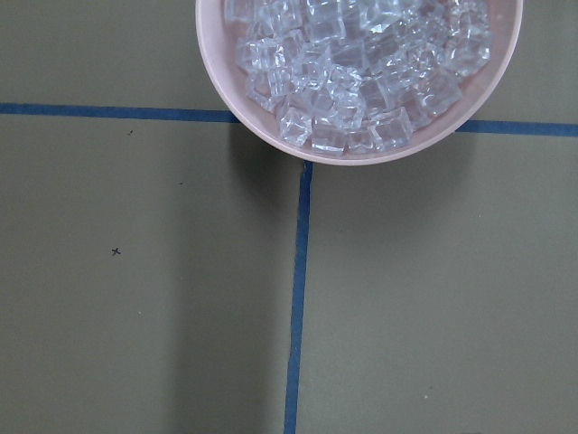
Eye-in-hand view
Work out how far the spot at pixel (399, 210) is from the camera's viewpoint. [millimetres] It's 354 millimetres away.
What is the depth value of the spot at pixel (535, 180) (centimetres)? Around 34.5 centimetres.
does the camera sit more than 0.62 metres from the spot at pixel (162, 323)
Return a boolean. False
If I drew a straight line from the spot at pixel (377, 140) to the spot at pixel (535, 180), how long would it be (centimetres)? That's roughly 15.0 centimetres.
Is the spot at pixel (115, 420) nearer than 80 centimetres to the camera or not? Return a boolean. True
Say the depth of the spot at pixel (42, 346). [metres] I'd say 0.383 metres.
